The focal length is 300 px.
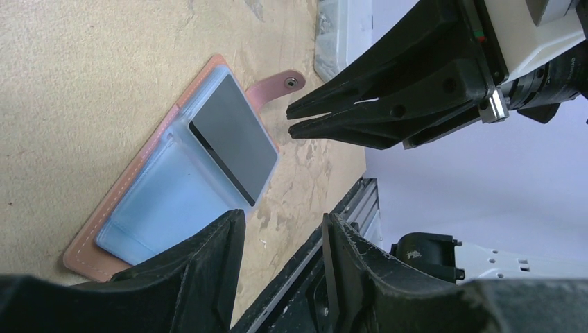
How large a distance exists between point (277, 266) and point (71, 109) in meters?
0.212

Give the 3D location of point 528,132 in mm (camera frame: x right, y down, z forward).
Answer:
(412, -63, 530)

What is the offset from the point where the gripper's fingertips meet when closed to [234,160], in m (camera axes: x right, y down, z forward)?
(-0.038, -0.030, 0.063)

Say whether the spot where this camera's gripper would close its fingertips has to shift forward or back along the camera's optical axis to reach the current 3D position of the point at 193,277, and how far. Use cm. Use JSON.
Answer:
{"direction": "back", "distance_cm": 7.2}

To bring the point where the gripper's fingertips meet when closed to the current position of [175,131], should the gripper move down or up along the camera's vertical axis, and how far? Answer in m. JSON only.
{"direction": "up", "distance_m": 0.045}

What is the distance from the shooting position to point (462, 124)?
187mm

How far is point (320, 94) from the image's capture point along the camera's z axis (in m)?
0.206

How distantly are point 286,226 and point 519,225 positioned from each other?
1.708ft

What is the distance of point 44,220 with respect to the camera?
0.120m

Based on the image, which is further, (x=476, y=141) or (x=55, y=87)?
(x=476, y=141)

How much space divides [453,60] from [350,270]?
127mm

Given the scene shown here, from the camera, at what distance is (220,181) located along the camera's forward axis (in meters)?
0.202

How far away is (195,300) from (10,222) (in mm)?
88

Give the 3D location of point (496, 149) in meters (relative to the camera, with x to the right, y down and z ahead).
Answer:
(0.374, -0.035, 0.559)

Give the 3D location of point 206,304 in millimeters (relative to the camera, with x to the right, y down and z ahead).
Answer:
(-27, 41, 89)

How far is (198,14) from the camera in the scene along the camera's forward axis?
20.2cm

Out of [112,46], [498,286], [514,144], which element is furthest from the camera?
[514,144]

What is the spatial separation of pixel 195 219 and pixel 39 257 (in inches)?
3.03

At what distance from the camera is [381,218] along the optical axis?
2.298 ft

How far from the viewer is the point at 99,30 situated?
0.142 meters

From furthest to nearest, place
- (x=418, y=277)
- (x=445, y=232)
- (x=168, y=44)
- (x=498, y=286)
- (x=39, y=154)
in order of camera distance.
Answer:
(x=445, y=232) → (x=168, y=44) → (x=39, y=154) → (x=418, y=277) → (x=498, y=286)

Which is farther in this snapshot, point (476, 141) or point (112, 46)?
point (476, 141)

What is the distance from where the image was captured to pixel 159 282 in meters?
0.064

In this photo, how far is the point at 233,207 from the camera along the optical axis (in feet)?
0.706

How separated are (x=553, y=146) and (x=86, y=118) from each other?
0.668 m

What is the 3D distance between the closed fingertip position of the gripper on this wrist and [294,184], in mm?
176

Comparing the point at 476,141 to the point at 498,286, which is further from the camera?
the point at 476,141
